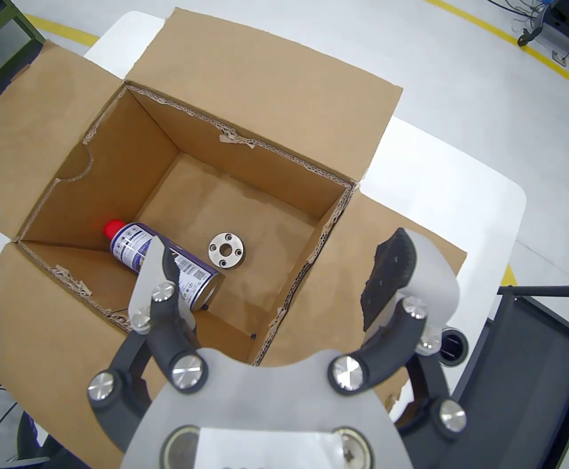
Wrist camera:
From the camera's point of view, is point (243, 347) or point (288, 129) farther away? Reply in plain English. Answer: In this photo, of point (288, 129) and point (243, 347), the more distant one is point (243, 347).
What's the z-distance of point (358, 170) from the camera? A rough figure will do. Reply in plain English. Answer: Looking through the camera, point (358, 170) is about 21 cm away.
Need depth of point (468, 168) from the camera. A rough figure will do. Reply in plain English. Answer: The z-distance from the camera to point (468, 168) is 37 cm.
Looking at this photo, what's the depth of point (457, 84)? A rough figure will do. Reply in plain English. Answer: The estimated depth of point (457, 84) from the camera is 114 cm.
Of point (454, 184) and point (209, 293), which lies nearer to the camera? Reply in plain English. Answer: Between point (454, 184) and point (209, 293), the one closer to the camera is point (209, 293).
Quick check: how far is point (457, 84) from point (288, 129)? A rough figure will do. Reply in plain English. Answer: The direct distance between point (457, 84) and point (288, 129) works out to 160 cm.
